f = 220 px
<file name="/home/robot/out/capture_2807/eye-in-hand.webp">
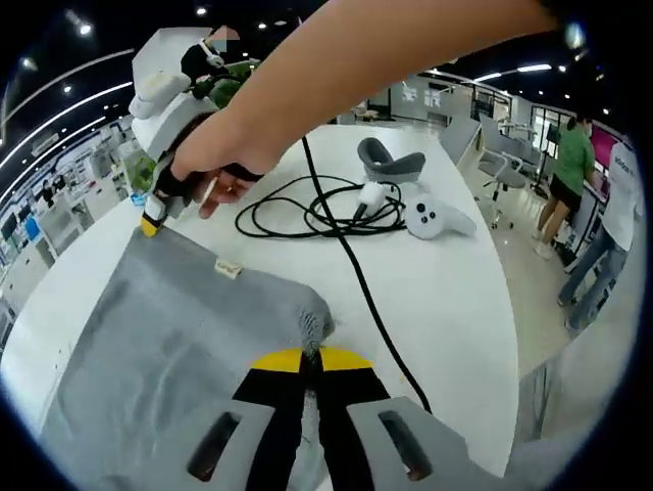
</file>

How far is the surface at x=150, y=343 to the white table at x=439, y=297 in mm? 346
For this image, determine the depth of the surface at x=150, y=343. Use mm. 171
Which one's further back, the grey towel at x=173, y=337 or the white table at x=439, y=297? white table
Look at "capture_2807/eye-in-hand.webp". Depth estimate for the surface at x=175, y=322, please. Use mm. 197
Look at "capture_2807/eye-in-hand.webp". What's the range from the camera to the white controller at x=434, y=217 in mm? 299
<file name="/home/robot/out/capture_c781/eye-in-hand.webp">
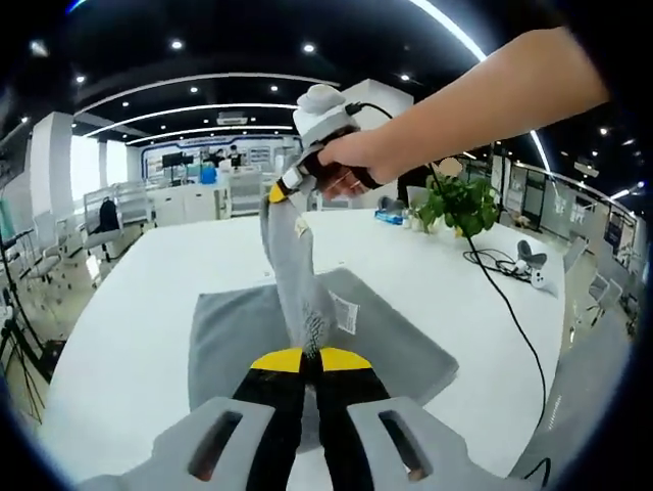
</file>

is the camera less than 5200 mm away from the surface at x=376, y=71 Yes
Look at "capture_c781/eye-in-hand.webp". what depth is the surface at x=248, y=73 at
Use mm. 2752
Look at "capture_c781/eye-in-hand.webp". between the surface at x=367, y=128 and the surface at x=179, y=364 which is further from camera surface at x=367, y=128
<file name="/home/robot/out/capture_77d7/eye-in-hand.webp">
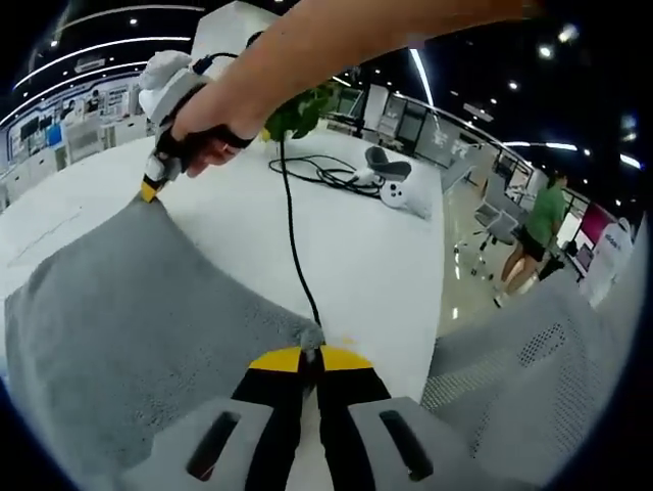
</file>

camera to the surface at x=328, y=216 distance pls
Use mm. 371
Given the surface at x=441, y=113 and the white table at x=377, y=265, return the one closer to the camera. white table at x=377, y=265
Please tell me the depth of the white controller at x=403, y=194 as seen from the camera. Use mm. 461
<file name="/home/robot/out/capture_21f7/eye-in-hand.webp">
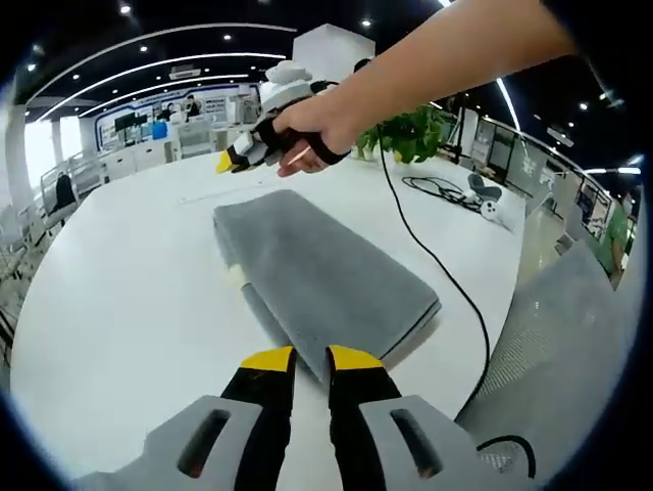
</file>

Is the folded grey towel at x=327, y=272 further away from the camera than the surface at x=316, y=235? No
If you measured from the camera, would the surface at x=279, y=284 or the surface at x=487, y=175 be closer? surface at x=279, y=284
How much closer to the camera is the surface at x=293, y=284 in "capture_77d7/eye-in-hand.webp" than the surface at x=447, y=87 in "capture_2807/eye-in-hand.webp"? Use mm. 3820
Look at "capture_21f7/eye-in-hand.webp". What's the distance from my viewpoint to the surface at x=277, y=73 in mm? 208
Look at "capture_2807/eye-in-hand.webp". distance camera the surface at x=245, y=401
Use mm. 60
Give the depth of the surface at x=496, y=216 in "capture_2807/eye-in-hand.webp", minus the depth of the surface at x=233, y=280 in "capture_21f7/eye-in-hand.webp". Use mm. 1505
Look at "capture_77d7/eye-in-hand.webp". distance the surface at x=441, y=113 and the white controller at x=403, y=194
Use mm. 6534
